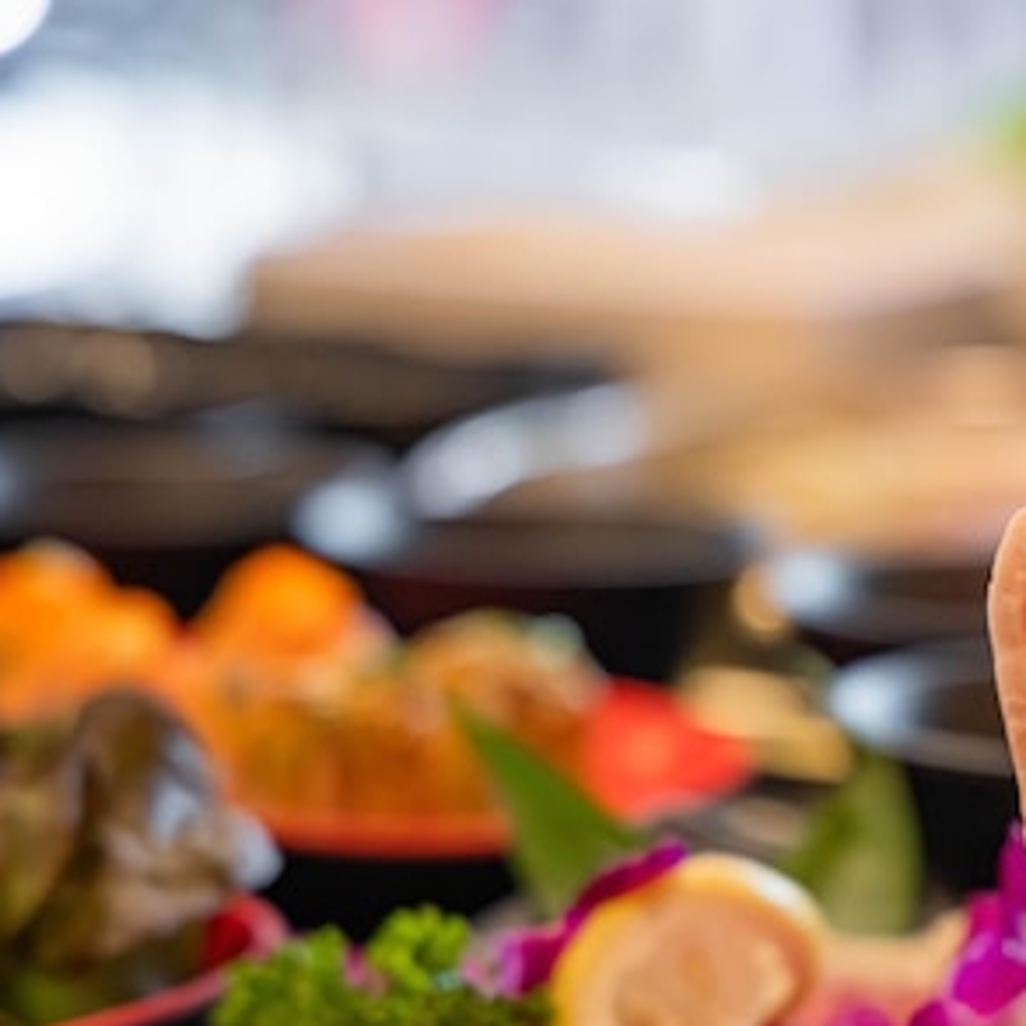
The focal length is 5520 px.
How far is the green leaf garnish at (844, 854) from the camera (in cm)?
90.2
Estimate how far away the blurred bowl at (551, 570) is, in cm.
111.0
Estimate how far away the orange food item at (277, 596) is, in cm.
103.6
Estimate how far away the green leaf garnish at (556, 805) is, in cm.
87.8
